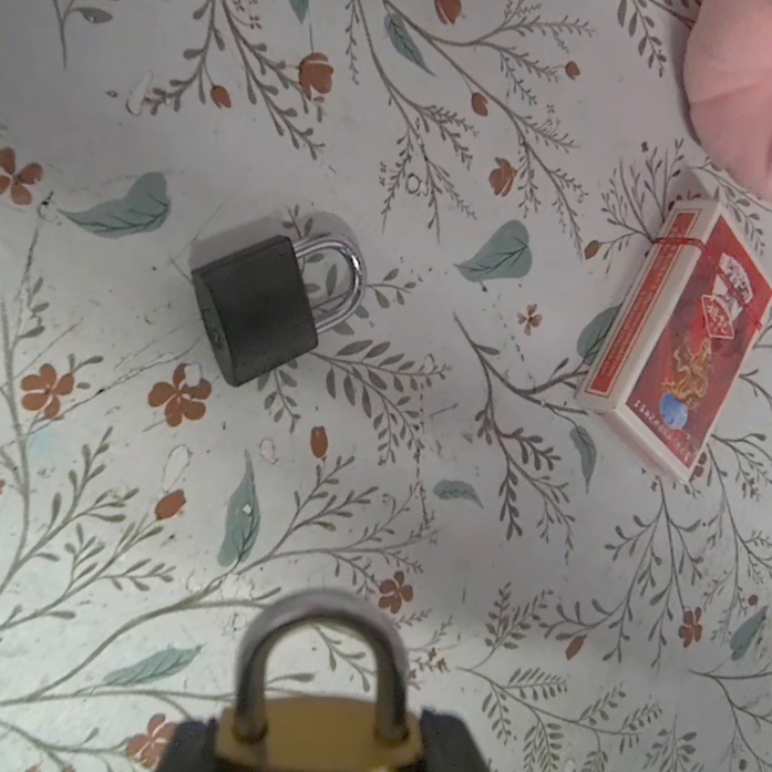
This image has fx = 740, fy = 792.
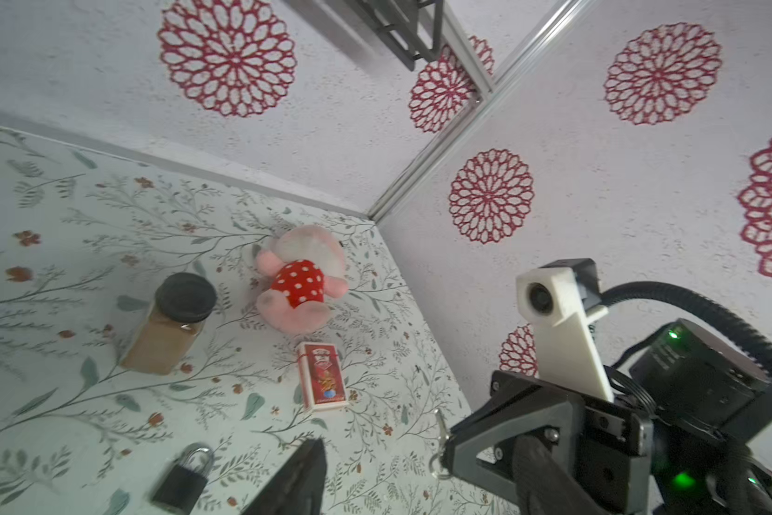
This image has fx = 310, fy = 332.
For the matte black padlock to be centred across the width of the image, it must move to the right.
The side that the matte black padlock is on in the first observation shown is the left.
